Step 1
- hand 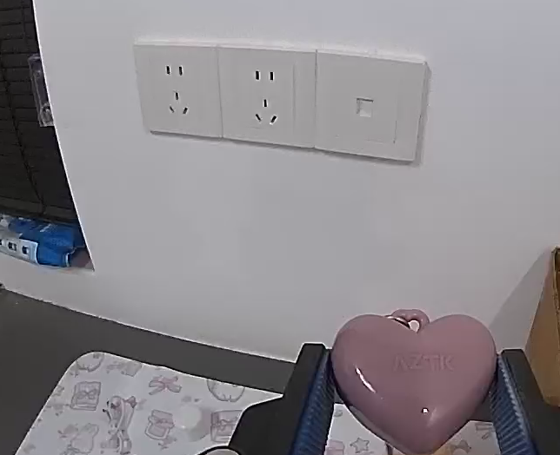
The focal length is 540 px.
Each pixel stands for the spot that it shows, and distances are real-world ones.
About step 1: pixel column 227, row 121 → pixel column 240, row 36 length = 0.08 m.
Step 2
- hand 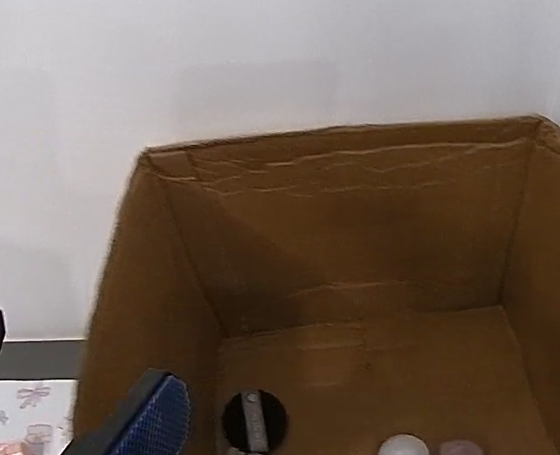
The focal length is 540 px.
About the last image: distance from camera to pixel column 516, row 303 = 0.41 m.
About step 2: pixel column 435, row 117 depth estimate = 0.33 m.
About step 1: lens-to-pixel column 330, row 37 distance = 0.39 m.
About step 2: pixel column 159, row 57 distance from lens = 0.30 m.
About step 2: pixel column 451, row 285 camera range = 0.43 m.
